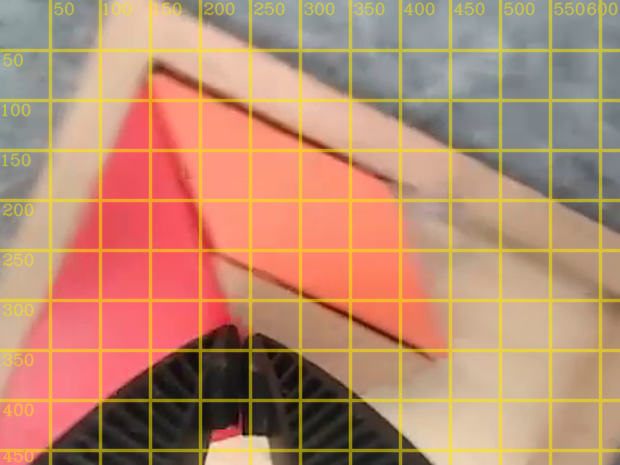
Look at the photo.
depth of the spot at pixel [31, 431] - 5 inches
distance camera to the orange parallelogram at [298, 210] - 5 inches
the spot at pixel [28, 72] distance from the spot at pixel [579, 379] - 5 inches
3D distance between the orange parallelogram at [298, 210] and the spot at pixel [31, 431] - 3 inches
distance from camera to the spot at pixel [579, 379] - 5 inches
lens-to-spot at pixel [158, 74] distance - 5 inches
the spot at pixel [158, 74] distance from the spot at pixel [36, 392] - 3 inches
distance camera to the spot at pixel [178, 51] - 5 inches
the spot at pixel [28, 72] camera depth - 5 inches
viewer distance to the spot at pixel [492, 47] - 5 inches
